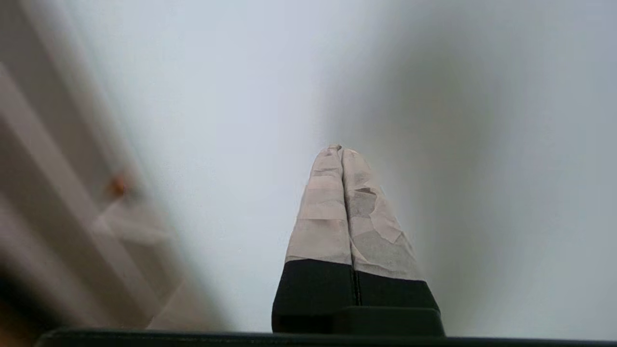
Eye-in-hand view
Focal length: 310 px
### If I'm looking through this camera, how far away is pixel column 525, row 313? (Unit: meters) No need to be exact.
About 0.36 m.

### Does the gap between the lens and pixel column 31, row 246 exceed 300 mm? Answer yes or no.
Yes

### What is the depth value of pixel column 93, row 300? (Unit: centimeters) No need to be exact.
Somewhere near 72 cm.

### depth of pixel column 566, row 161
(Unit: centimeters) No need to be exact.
I'd say 24 cm.

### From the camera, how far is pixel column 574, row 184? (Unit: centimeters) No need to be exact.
25 cm, roughly.

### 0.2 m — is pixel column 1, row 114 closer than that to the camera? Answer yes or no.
No

